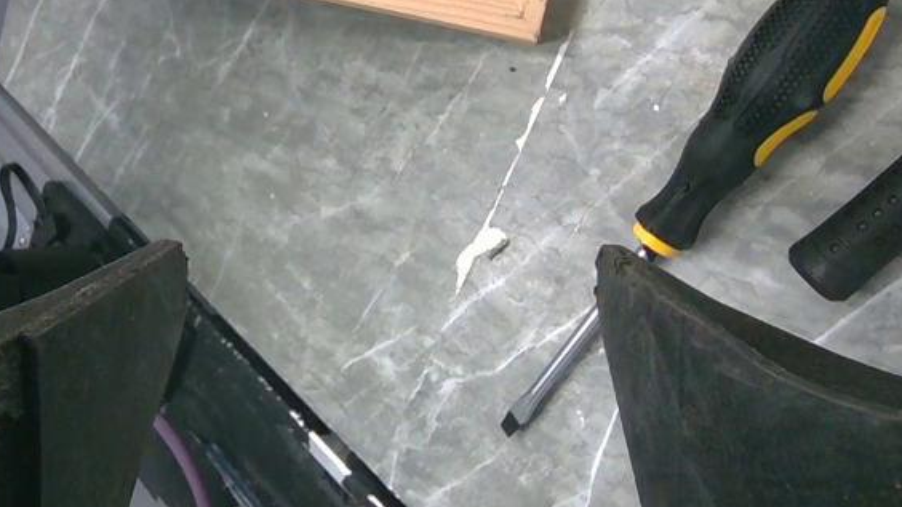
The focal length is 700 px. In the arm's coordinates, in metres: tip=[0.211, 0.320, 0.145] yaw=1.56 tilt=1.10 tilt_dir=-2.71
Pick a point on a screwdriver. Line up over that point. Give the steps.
Screwdriver: at (805, 45)
Where the gripper would land: (633, 241)
Offset right in the picture ≈ 0.062 m
Offset up in the picture ≈ 0.057 m
Picture right, in the arm's axes = (cos(yaw), sin(yaw)) = (cos(1.56), sin(1.56)) = (0.011, 1.000)
Picture up, in the arm's axes = (-sin(yaw), cos(yaw)) = (-1.000, 0.011)
Move = offset right · picture right + offset up · picture up = 0.062 · (0.011, 1.000) + 0.057 · (-1.000, 0.011) = (-0.056, 0.063) m
New position = tip + move = (0.211, 0.320) + (-0.056, 0.063) = (0.155, 0.383) m
Length of the move = √((-0.056)² + 0.063²) = 0.084 m
Lined up already (within 0.02 m)? 0.084 ≥ 0.02, so no
